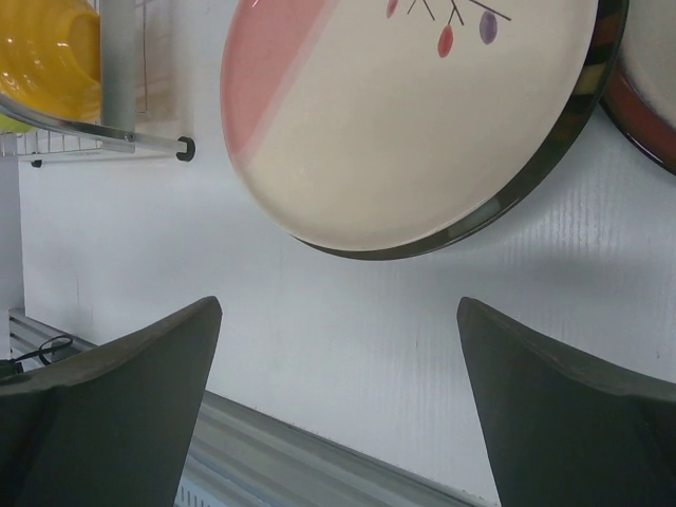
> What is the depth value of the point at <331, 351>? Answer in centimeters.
approximately 31.1 cm
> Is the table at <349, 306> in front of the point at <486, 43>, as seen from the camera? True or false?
false
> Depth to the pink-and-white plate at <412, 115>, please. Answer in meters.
approximately 0.203 m
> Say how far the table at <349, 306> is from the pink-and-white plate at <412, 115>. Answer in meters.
approximately 0.145 m
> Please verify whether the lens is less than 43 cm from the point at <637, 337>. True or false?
true
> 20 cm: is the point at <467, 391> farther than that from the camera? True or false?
true
